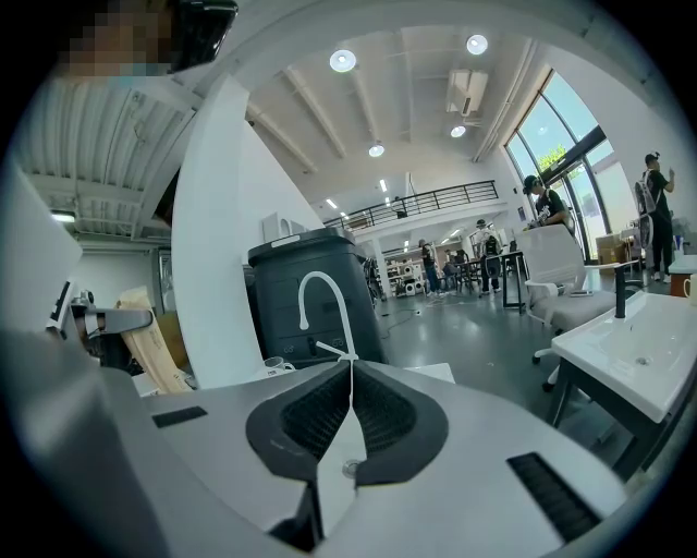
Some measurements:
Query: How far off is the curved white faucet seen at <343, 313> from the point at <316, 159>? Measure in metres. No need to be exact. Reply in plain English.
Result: The real-world distance between the point at <316, 159> and the curved white faucet seen at <343, 313> is approximately 6.8 m.
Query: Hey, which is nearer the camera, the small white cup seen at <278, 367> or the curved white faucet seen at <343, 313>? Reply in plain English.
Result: Between the small white cup seen at <278, 367> and the curved white faucet seen at <343, 313>, the lens is nearest to the curved white faucet.
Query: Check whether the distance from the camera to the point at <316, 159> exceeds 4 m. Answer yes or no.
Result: Yes.
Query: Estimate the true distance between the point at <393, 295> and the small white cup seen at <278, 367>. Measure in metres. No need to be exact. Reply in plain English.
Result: The distance separating the point at <393, 295> and the small white cup seen at <278, 367> is roughly 4.6 m.
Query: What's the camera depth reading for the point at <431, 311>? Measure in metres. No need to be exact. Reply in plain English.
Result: The point at <431, 311> lies at roughly 2.9 m from the camera.
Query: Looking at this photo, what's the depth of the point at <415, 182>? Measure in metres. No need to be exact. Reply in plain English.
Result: Along the camera's viewing axis, the point at <415, 182> is 5.1 m out.
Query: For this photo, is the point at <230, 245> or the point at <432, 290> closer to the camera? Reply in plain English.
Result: Of the point at <230, 245> and the point at <432, 290>, the camera is closer to the point at <230, 245>.
